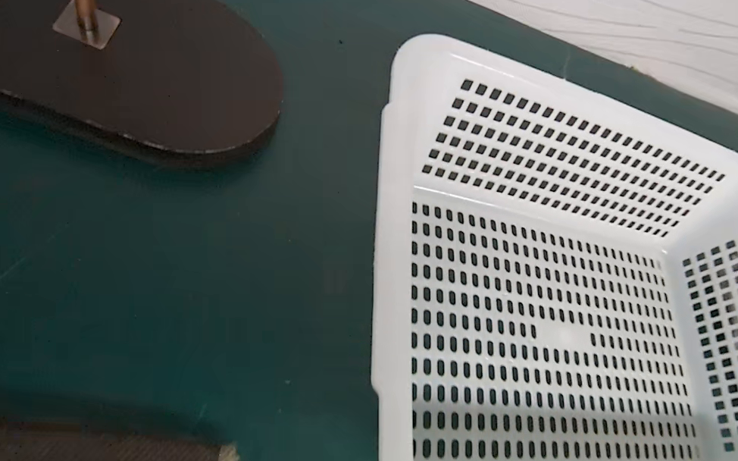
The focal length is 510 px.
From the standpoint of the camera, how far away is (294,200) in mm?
355

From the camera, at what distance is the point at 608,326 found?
0.377 m

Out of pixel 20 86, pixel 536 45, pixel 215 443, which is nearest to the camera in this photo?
pixel 215 443

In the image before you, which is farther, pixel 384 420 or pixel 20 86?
pixel 20 86

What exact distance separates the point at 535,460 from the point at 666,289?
0.209 meters

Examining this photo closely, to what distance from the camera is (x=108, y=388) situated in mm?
281

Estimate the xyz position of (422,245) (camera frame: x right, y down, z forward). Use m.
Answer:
(0.040, 0.010, 0.359)

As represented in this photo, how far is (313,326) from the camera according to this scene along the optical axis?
321 millimetres

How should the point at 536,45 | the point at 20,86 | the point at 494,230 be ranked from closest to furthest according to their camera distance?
the point at 20,86 → the point at 494,230 → the point at 536,45

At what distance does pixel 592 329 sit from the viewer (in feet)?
1.207

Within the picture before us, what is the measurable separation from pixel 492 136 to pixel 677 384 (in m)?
0.245

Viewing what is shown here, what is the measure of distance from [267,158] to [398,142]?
122mm

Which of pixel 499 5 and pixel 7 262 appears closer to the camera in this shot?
pixel 7 262

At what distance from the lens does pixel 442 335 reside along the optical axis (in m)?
0.333

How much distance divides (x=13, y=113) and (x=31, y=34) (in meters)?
0.042

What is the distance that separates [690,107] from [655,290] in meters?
0.293

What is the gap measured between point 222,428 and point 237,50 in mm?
223

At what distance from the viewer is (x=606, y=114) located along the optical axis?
333mm

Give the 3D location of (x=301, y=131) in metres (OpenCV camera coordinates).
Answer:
(-0.041, -0.063, 0.380)

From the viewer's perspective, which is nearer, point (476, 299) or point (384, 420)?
point (384, 420)

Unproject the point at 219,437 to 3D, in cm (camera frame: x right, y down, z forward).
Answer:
(-7.4, 10.2, 28.2)

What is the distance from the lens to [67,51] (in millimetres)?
335

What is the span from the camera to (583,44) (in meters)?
0.559
